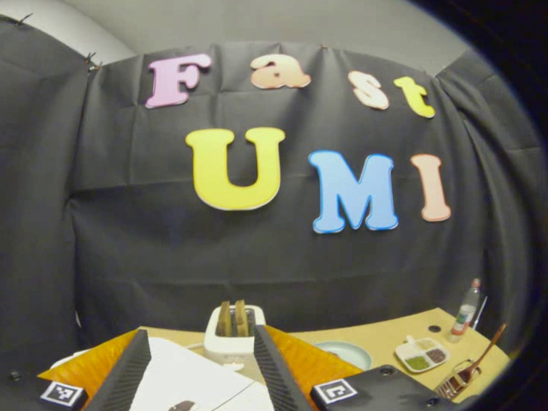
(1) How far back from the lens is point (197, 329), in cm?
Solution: 73.5 centimeters.
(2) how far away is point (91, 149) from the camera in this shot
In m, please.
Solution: 0.781 meters.
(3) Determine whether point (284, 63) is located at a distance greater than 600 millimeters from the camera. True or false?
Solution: True.
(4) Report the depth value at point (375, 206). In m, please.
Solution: 0.812 meters.
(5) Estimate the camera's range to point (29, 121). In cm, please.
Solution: 48.9 centimeters.
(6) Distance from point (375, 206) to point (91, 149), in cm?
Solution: 116.8 centimeters.
